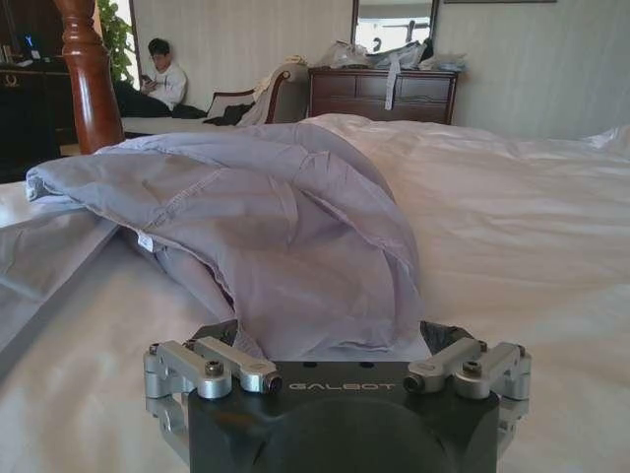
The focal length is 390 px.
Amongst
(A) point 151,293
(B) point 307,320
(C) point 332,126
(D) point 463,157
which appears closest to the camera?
(B) point 307,320

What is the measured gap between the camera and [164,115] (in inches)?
153.18

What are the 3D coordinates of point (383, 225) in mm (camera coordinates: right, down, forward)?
(66, -13, 350)

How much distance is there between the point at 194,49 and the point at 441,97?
8.572 ft

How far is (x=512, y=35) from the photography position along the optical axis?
3.04 metres

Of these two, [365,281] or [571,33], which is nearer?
[365,281]

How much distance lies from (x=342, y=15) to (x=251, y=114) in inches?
48.04

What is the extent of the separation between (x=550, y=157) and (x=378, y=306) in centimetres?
98.6

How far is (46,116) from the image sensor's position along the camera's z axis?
311.4cm

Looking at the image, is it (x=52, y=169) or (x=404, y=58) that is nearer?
(x=52, y=169)

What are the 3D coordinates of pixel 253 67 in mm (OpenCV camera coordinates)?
(-574, -1720, 3839)

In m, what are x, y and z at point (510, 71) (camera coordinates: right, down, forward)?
(1.632, -1.373, 3.122)

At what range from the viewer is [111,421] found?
0.21 m

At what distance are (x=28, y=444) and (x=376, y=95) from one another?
10.512 feet

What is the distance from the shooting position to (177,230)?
1.045ft

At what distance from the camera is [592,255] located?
40.7 centimetres

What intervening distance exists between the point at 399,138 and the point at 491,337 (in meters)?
0.99

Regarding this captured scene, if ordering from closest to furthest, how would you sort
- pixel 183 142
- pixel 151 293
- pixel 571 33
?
pixel 151 293
pixel 183 142
pixel 571 33

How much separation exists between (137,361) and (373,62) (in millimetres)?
3247

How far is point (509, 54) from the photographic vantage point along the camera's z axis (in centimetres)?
308.5

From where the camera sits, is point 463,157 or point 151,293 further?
point 463,157

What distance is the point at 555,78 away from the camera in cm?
303.4

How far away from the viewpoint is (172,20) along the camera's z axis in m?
3.96
